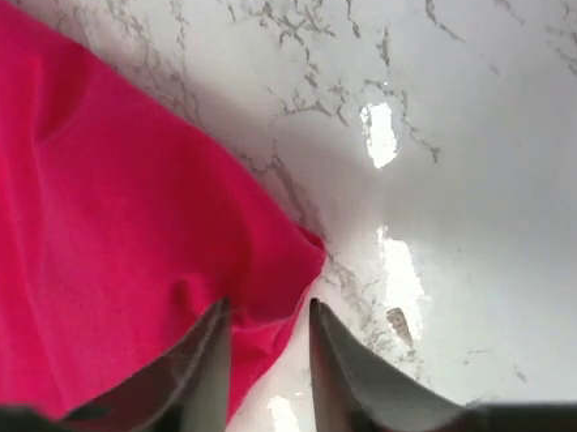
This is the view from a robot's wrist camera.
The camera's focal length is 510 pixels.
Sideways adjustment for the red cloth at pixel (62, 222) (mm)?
Left 73 millimeters

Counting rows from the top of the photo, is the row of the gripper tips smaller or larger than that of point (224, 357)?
Smaller

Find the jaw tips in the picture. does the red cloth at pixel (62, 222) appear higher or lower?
Higher

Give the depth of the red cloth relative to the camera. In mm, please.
Around 180 millimeters

